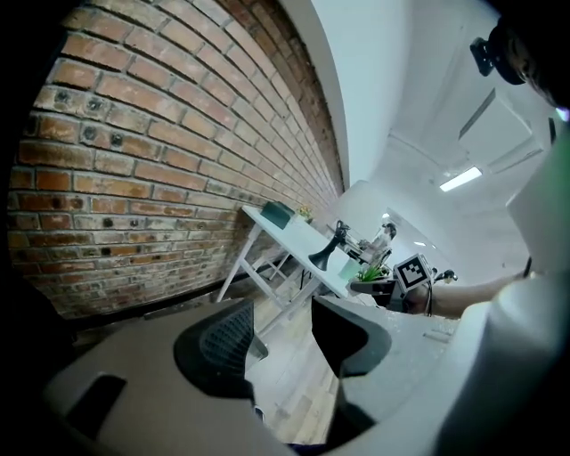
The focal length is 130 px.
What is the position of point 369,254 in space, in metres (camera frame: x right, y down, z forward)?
(1.613, 0.465, 2.292)

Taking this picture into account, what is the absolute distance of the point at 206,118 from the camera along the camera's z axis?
0.299 metres

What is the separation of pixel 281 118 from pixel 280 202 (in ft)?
1.638

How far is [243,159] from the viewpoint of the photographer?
49.9cm

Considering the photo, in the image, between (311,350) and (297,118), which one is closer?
(297,118)

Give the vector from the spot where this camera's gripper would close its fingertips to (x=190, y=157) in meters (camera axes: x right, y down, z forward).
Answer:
(-0.300, -0.280, 0.231)

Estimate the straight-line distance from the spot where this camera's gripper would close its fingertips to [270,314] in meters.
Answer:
1.200

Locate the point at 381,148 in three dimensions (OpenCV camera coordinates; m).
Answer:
(1.738, -1.456, 1.879)

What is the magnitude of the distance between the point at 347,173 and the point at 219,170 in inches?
51.83

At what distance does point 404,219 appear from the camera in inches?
127.23

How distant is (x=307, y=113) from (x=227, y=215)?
2.166 ft

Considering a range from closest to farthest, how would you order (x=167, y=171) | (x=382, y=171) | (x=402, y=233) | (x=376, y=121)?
(x=167, y=171) < (x=376, y=121) < (x=382, y=171) < (x=402, y=233)

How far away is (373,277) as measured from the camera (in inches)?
12.90

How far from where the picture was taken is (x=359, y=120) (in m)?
0.679

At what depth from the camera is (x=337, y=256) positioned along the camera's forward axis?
0.856 m

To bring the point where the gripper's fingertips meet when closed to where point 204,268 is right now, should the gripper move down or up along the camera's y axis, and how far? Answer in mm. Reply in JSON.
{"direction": "down", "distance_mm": 181}

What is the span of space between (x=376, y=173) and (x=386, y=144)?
1030 mm

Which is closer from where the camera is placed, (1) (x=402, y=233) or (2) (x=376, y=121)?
(2) (x=376, y=121)

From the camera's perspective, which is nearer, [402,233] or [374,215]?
[374,215]

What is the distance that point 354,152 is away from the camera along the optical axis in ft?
3.288

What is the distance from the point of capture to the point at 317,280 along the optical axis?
0.494 meters

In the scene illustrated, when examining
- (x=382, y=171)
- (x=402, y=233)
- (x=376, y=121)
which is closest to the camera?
(x=376, y=121)

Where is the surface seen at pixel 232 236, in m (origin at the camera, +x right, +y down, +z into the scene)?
(-0.301, 0.039, 0.753)

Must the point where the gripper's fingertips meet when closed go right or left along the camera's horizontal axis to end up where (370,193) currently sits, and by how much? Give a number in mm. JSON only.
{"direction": "right", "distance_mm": 283}

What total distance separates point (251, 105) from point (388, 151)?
3618 millimetres

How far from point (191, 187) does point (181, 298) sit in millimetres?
736

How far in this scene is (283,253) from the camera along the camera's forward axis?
1785mm
